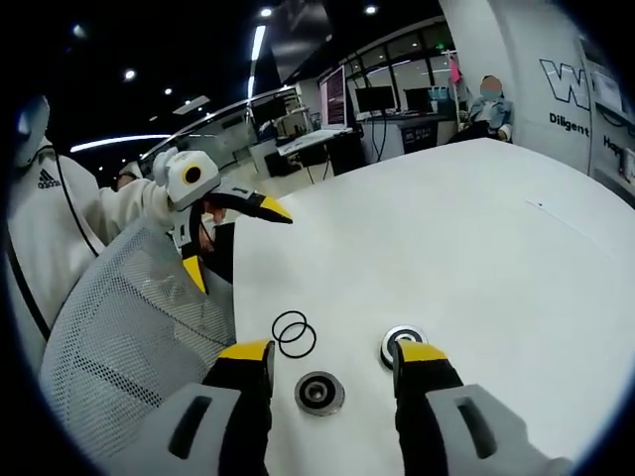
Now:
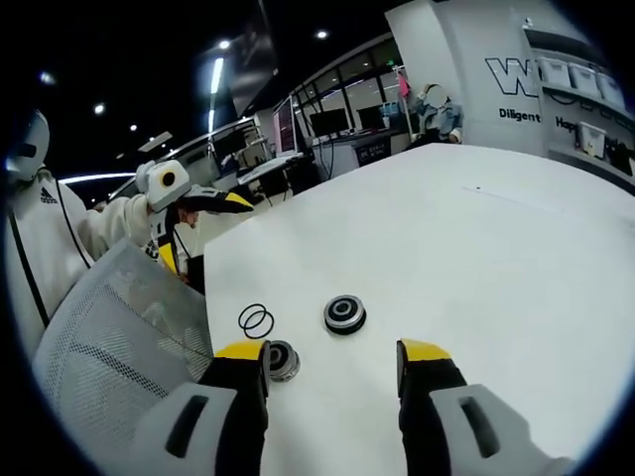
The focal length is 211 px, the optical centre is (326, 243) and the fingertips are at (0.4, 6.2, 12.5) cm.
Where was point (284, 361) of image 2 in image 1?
[330, 400]
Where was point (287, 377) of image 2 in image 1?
[328, 413]
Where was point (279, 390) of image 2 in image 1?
[317, 424]
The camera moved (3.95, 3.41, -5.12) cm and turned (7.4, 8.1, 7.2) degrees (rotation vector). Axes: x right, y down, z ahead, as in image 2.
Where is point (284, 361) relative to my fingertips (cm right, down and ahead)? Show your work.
In image 1: (330, 400)
Lens distortion: too large to triangulate
Depth by eye ≈ 17.0 cm
Right of the camera ≈ -3.9 cm
Down from the camera ≈ 10.9 cm
Offset = (right, down, depth) - fingertips = (-3.9, 10.9, 17.0) - (0.4, 6.2, 12.5) = (-4.3, 4.7, 4.5) cm
Between the fingers? no
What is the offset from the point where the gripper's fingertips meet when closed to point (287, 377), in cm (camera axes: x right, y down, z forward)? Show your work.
In image 1: (328, 413)
Lens distortion: too large to triangulate
Depth by eye ≈ 16.6 cm
Right of the camera ≈ -3.7 cm
Down from the camera ≈ 12.6 cm
Offset = (right, down, depth) - fingertips = (-3.7, 12.6, 16.6) - (0.4, 6.2, 12.5) = (-4.1, 6.4, 4.1) cm
Between the fingers? no
